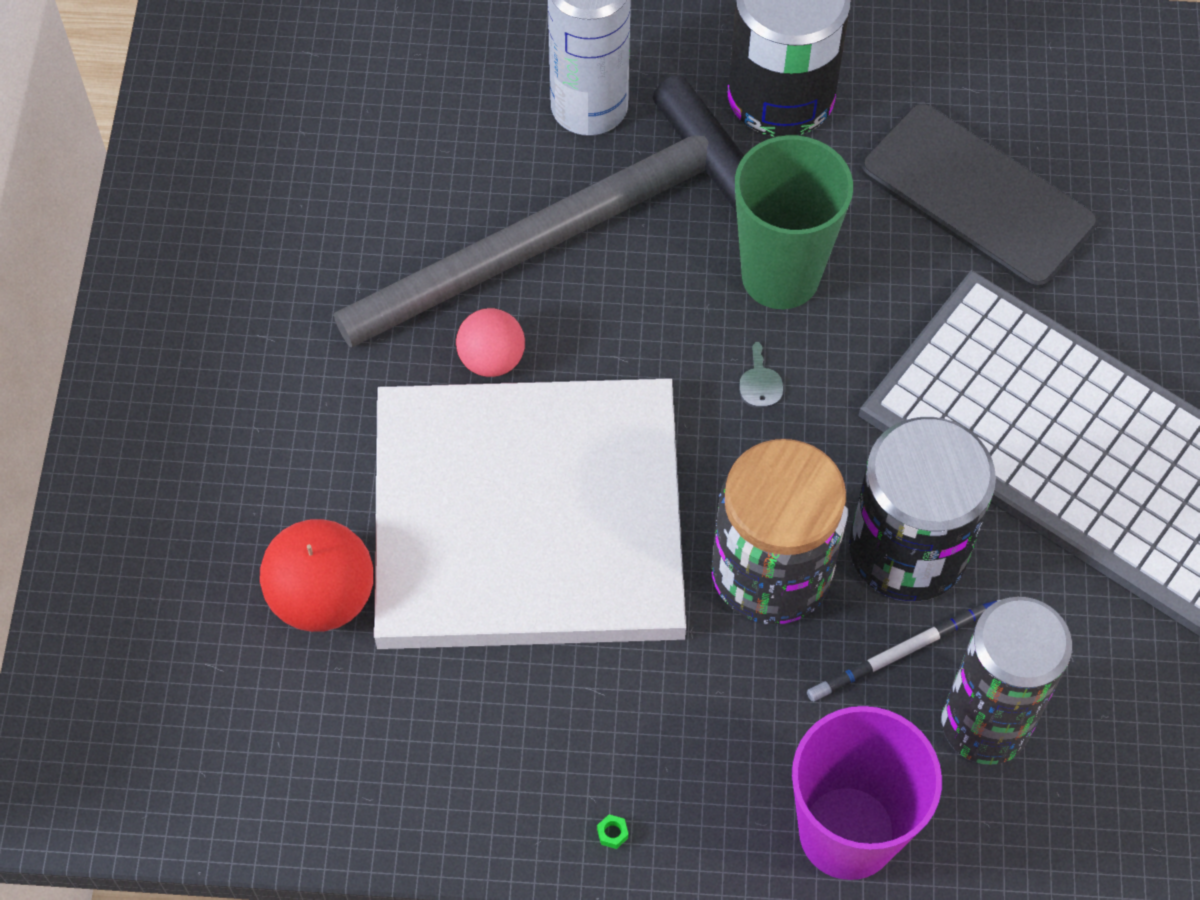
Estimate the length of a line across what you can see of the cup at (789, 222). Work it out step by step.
Physical size ≈ 6.5 cm
Endpoints: (738, 222), (842, 222)
Size in the image = 842 - 738 = 104 px
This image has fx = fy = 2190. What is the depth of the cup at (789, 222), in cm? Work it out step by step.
Distance = focal length · physical size / size in the image = 2190 · 6.5 / 104 = 136.9 cm
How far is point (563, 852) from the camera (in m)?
1.272
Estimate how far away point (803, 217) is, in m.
1.430
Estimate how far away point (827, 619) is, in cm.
133.9
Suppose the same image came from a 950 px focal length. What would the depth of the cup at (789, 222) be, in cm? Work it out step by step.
Distance = focal length · physical size / size in the image = 950 · 6.5 / 104 = 59.4 cm
